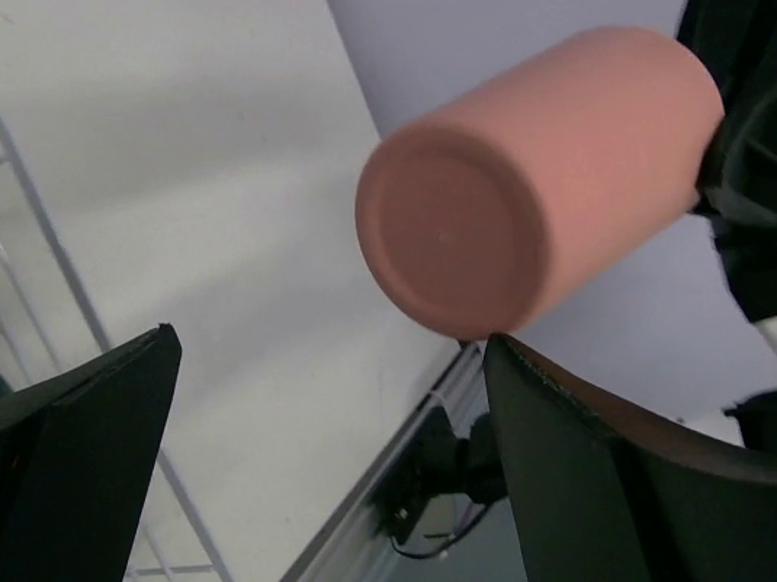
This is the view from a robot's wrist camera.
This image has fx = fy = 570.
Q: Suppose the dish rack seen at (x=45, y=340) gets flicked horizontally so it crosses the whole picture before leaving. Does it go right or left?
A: right
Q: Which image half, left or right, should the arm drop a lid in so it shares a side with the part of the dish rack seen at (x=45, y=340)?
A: left
